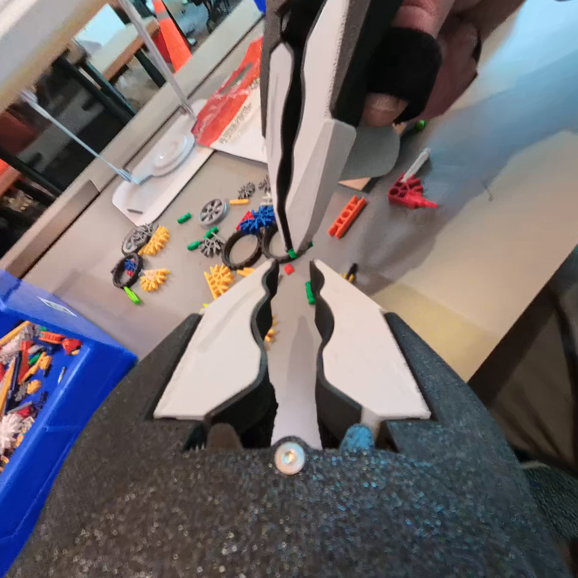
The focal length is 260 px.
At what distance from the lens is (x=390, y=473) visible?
0.158 ft

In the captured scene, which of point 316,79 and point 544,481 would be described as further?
point 544,481

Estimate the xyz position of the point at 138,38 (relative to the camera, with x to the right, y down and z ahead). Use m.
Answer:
(-0.722, -1.204, 1.295)

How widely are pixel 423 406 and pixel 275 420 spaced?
0.124 m

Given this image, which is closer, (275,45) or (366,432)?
(366,432)

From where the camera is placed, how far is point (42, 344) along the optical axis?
318mm

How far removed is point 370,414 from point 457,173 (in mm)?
191

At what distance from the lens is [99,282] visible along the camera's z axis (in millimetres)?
344

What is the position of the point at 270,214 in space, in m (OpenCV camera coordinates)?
(-0.016, -0.066, 0.237)

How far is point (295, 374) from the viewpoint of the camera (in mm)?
173

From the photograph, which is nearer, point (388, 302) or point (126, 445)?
point (126, 445)

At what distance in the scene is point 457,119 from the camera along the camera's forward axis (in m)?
0.201

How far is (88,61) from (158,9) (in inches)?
85.55

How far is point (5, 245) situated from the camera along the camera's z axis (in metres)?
1.506

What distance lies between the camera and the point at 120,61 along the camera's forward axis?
1294 mm

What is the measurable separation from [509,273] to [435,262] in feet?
0.123

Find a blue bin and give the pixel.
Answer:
(68, 366)

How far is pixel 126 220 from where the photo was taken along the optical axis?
0.388m
